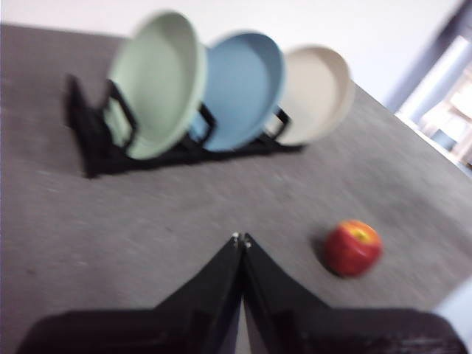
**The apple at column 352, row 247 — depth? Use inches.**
16.5 in.

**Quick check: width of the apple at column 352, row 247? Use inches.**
Approximately 3.0 in.

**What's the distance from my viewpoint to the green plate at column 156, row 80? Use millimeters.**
Roughly 473 mm from the viewpoint.

